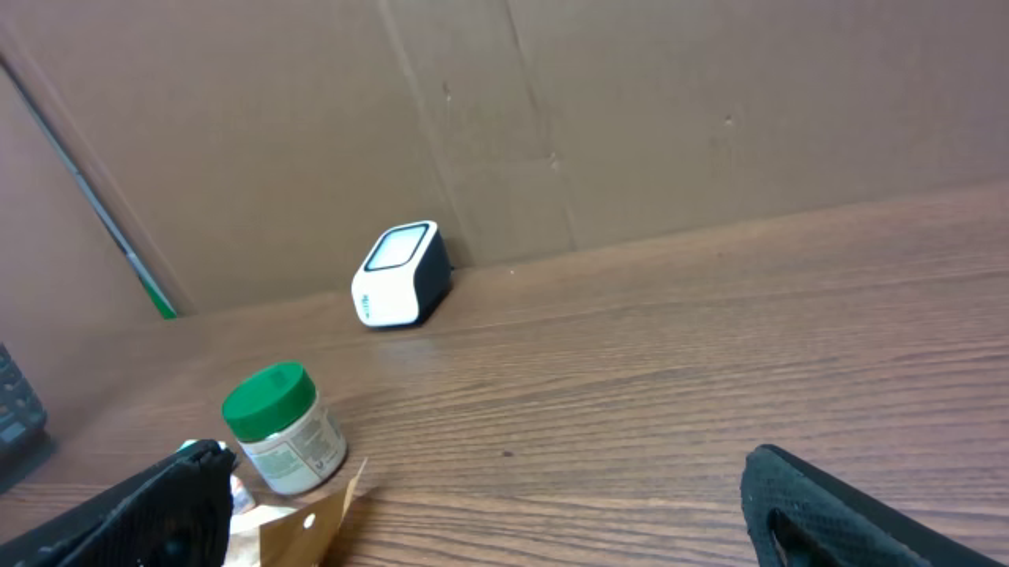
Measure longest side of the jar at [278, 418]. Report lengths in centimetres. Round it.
Maybe 10 cm.
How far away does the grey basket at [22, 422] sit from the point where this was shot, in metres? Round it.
0.58 m.
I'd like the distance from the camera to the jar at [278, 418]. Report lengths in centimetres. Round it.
About 37 cm.
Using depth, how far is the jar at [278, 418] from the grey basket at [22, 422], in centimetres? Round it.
Roughly 44 cm.
